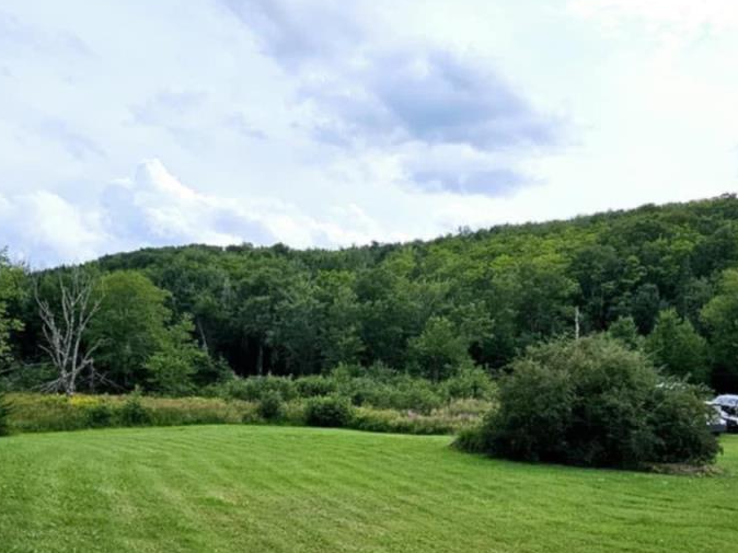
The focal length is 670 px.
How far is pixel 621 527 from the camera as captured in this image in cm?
861

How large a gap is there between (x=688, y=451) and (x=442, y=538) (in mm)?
10571

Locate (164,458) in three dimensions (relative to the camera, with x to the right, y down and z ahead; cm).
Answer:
(-426, 387, 1334)

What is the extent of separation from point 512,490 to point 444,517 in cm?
300

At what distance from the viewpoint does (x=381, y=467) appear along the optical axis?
532 inches

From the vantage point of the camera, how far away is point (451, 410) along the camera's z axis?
30158mm

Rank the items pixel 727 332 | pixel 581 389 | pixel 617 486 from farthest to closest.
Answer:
pixel 727 332 → pixel 581 389 → pixel 617 486

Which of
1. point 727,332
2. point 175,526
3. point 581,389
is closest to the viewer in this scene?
point 175,526

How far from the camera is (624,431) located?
51.3 feet

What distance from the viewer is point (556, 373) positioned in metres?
16.8

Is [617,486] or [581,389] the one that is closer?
[617,486]

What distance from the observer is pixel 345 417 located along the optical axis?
90.2 ft

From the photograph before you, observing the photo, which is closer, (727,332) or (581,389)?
(581,389)

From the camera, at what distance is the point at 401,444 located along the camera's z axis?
62.3 ft

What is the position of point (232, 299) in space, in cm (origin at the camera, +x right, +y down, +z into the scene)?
(-1255, 273, 6122)

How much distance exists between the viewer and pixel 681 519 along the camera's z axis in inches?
367

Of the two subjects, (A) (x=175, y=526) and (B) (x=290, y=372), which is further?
(B) (x=290, y=372)

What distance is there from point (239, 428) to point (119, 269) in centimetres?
4091

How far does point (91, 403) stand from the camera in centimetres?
2672

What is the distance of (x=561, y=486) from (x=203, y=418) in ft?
59.0

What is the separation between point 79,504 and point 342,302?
48734 mm

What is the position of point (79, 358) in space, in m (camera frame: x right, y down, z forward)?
(-19.20, 5.81, 43.40)

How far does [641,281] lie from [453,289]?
68.6 ft
